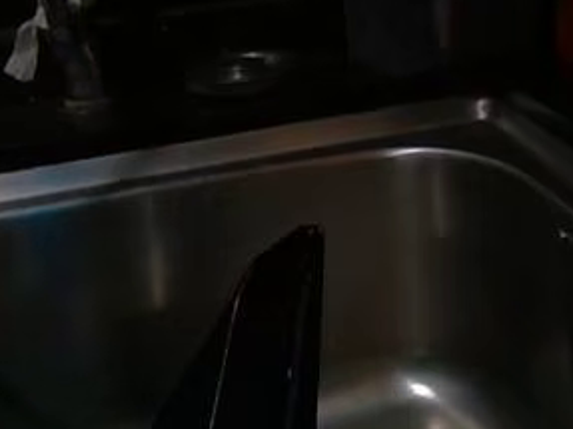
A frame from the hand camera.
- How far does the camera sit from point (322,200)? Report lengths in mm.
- About 484 millimeters from the camera.
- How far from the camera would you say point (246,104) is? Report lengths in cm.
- 50.6 centimeters.
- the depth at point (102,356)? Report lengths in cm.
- It's 49.1 centimeters away.
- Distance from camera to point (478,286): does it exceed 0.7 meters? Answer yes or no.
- no
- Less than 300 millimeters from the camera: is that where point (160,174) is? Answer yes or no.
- no
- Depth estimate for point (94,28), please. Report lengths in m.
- Around 0.487 meters.
